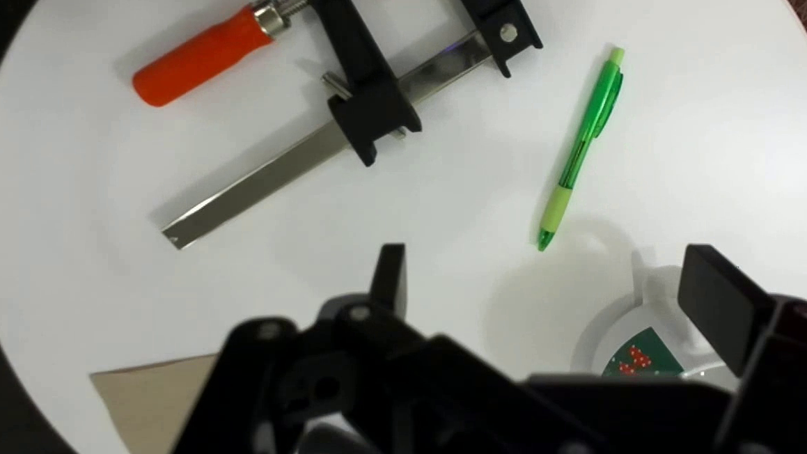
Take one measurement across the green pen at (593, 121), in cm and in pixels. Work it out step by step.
Real size: about 13.3 cm
Edge pixels: (541, 250), (623, 49)
Size in the image = sqrt((623 - 541)^2 + (250 - 49)^2) = 217 px
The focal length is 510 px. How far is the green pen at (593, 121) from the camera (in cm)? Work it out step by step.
Depth = focal length * real size / size in the image = 510 * 13.3 / 217 = 31.3 cm
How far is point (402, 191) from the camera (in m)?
0.33
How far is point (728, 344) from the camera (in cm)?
13.4
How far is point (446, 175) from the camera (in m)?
0.32
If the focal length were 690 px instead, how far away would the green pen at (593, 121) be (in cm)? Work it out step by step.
Depth = focal length * real size / size in the image = 690 * 13.3 / 217 = 42.3 cm
